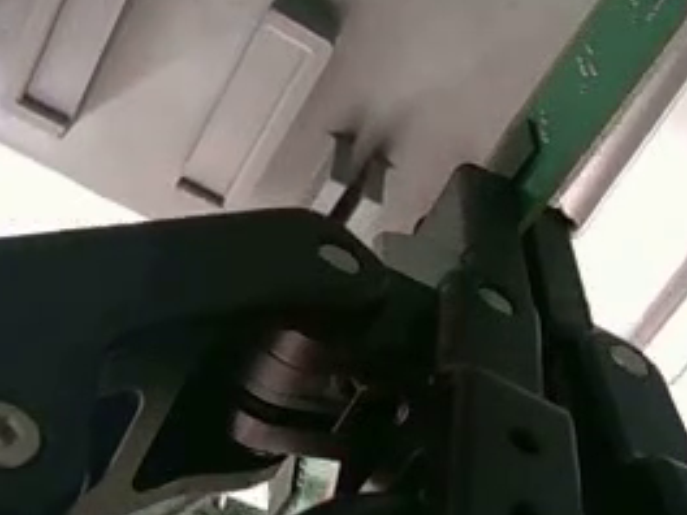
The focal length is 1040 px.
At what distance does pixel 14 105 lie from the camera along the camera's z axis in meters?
0.261

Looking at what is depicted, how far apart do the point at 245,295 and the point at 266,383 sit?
0.043ft

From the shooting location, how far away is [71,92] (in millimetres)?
262

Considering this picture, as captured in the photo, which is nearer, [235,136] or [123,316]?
[123,316]

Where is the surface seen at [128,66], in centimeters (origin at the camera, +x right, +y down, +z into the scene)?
(-5.3, -4.8, 26.5)

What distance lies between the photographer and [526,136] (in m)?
0.165

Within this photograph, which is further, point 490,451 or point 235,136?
point 235,136

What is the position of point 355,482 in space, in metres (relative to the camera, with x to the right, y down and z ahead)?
(0.001, 0.025, 0.114)

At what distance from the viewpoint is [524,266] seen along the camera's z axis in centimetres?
14.0

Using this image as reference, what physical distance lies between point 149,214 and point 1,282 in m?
0.197

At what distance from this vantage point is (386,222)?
0.281m

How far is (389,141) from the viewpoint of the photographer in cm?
26.9

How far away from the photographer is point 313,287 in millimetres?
111

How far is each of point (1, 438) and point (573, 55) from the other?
11.6 centimetres

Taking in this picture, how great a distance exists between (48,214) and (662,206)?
0.172 m

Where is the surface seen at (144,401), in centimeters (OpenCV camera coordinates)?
(-1.9, 1.4, 10.0)

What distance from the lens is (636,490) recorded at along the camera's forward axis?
0.102 metres

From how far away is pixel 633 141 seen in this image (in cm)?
27.1

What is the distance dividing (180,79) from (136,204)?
39mm
